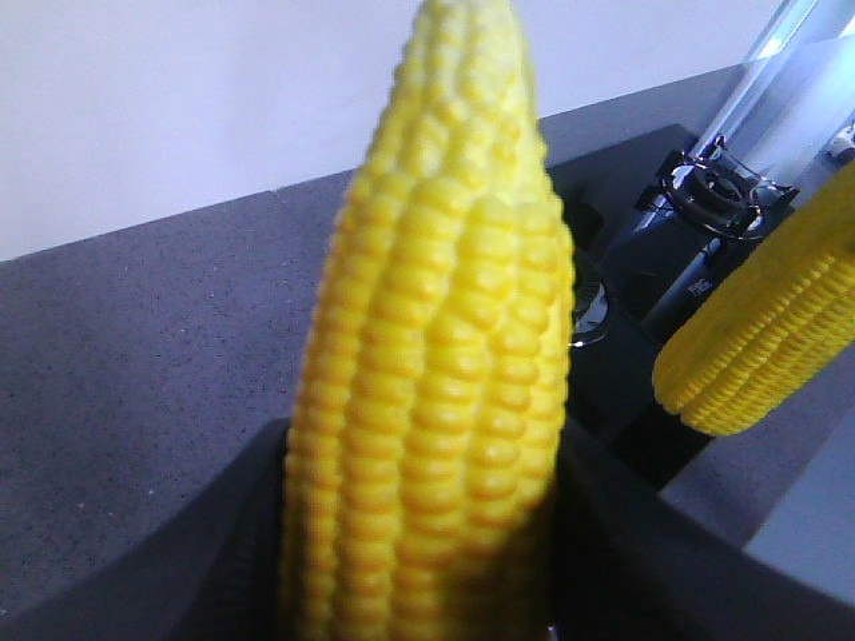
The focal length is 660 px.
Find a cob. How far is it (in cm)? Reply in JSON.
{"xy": [429, 410], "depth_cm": 8.7}
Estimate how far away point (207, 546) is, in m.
0.079
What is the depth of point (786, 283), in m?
0.250
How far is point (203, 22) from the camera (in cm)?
55.3
